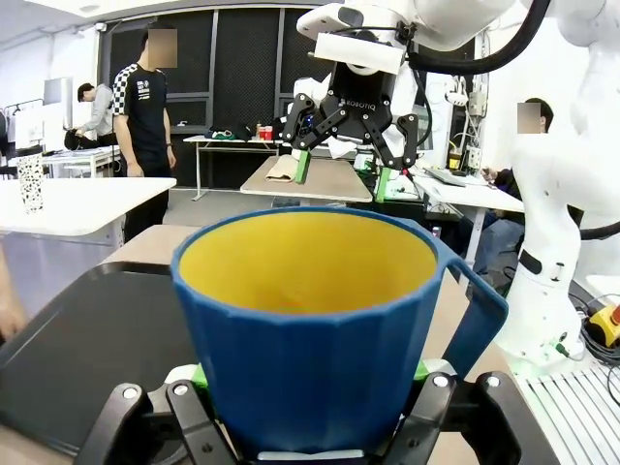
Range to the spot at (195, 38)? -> Seen from the camera, the spot at (195, 38) lies at a depth of 3989 millimetres.
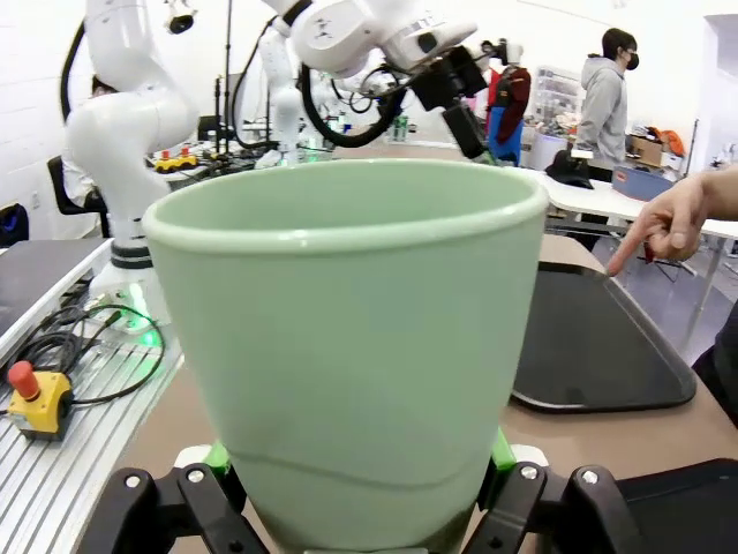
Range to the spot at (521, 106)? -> Seen from the camera, the spot at (521, 106) lies at a depth of 3195 millimetres.
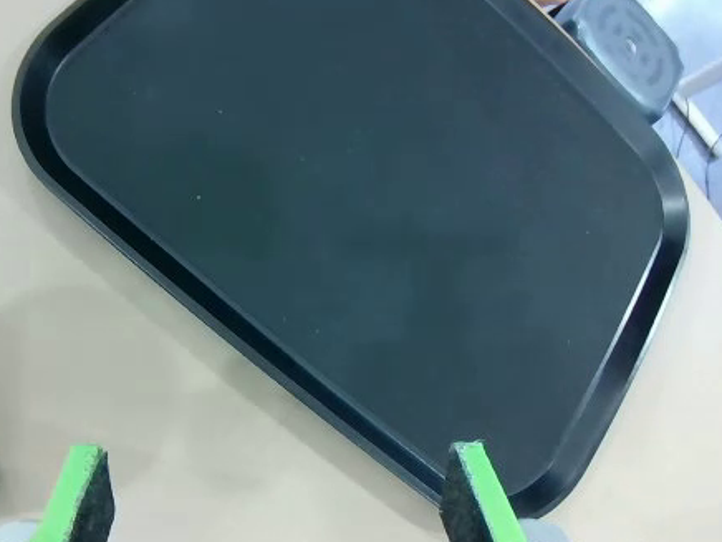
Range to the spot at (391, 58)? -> Seen from the camera, the spot at (391, 58) lies at a depth of 305 millimetres.
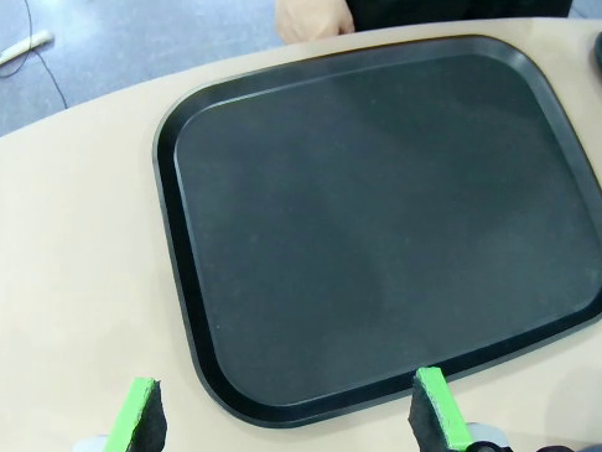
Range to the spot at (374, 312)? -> Seen from the camera, the spot at (374, 312) lies at a depth of 300 millimetres.
